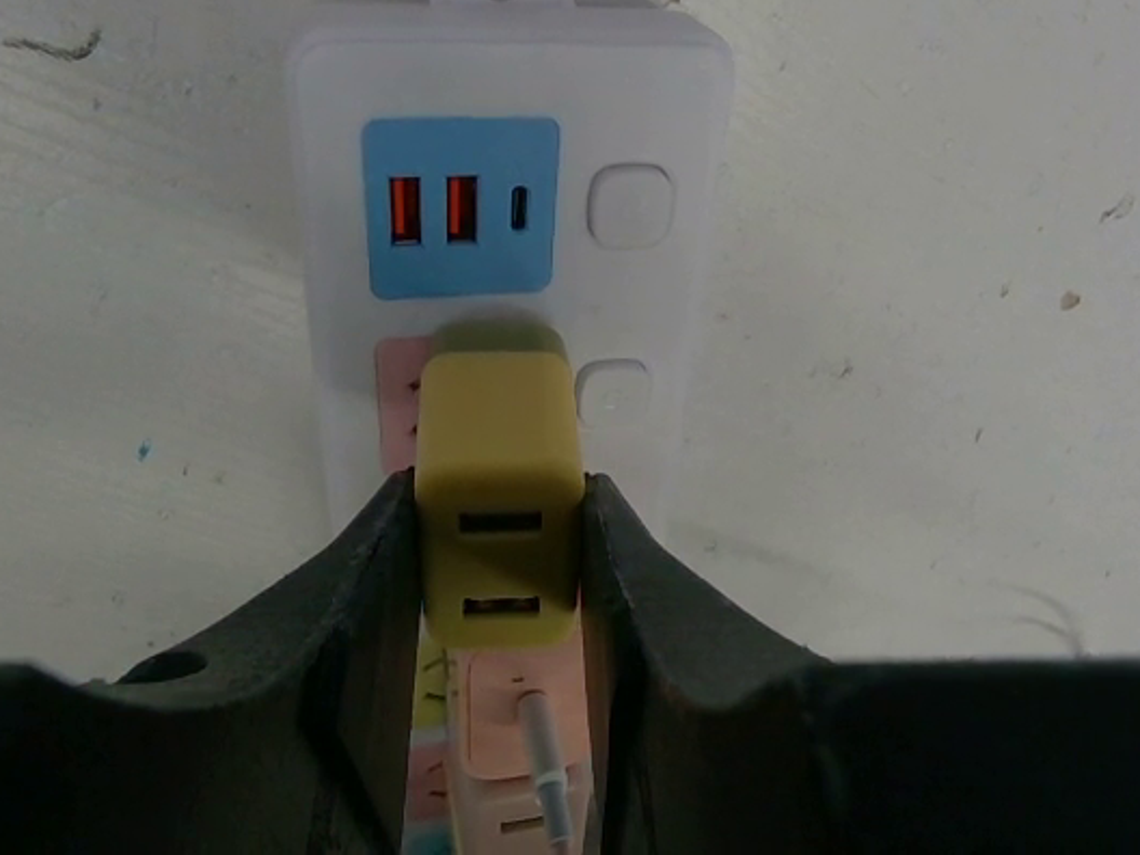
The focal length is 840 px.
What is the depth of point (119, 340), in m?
0.181
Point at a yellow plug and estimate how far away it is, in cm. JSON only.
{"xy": [501, 476], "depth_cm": 12.8}
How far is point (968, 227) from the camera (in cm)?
21.7
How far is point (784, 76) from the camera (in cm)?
18.6
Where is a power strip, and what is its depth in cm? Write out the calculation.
Position in the image: (506, 158)
Edges: (303, 230), (705, 241)
Span in pixels = √((705 − 303)² + (241 − 230)²) = 402 px
Actual span ≈ 7.2 cm
Depth = focal length × actual span ÷ span in pixels = 840 × 7.2 ÷ 402 = 15.0 cm
